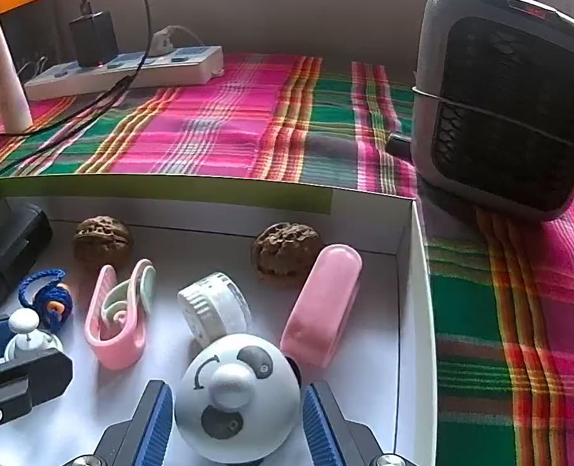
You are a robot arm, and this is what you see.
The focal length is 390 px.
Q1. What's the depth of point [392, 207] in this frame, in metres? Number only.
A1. 0.169

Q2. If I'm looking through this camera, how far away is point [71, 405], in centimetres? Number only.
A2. 12.2

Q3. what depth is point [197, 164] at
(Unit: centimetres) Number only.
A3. 25.0

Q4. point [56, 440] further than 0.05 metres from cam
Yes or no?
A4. yes

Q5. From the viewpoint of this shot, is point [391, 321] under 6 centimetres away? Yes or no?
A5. no

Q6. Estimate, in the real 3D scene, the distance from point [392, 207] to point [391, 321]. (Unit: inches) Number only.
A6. 2.0

